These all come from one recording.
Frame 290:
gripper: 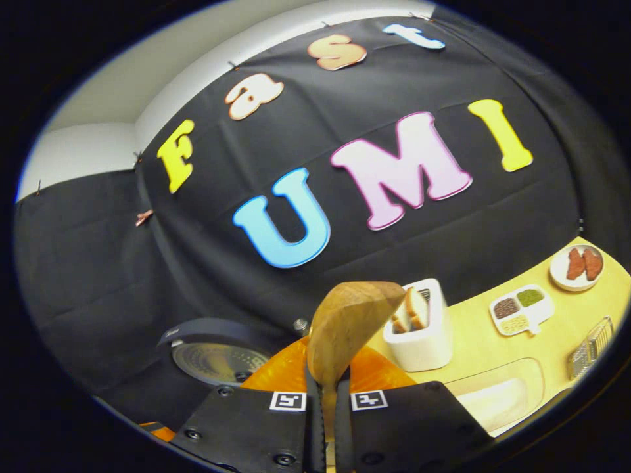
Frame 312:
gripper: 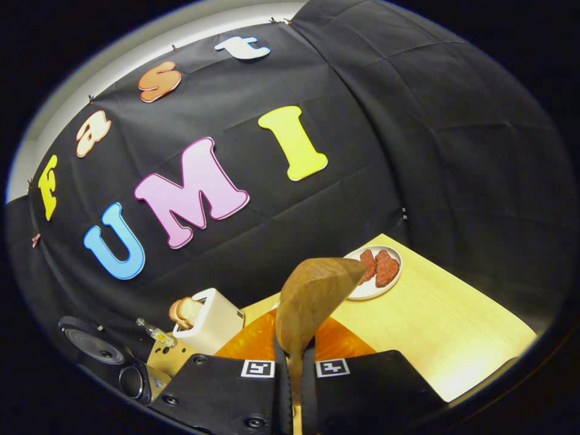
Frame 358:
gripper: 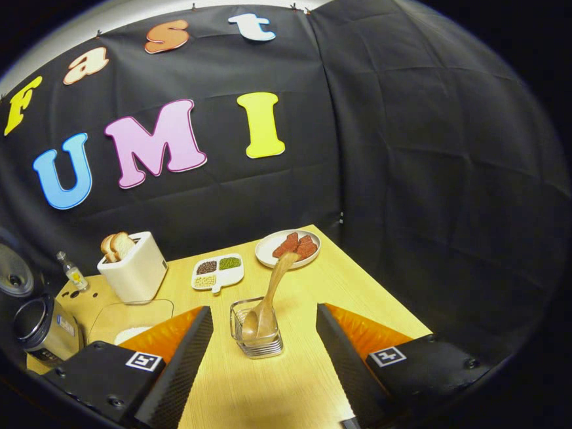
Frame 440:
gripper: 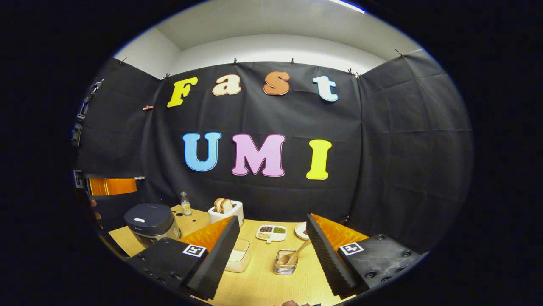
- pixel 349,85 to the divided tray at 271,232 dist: 146.1cm
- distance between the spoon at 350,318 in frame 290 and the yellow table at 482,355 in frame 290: 49.9cm
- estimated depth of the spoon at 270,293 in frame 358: 32.1cm
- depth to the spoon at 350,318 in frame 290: 7.7cm
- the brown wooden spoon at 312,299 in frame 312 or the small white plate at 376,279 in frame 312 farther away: The small white plate
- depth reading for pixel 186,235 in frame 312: 63.7cm
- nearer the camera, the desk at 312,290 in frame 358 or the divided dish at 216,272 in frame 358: The desk
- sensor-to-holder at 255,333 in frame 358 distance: 29.8cm
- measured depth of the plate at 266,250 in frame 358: 66.3cm
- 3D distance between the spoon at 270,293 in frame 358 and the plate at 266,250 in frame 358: 34.3cm
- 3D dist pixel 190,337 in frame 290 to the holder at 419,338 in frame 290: 39.3cm
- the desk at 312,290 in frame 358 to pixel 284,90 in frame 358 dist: 86.5cm
